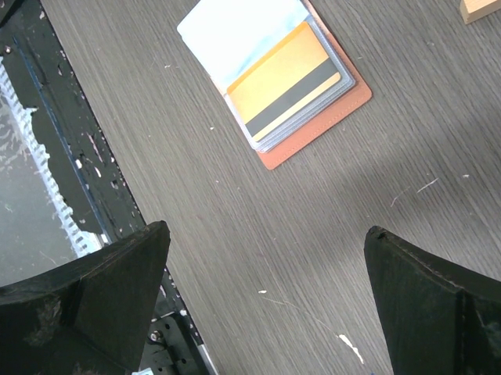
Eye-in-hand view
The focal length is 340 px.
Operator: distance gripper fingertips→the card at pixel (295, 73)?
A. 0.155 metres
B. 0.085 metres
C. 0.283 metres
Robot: A.
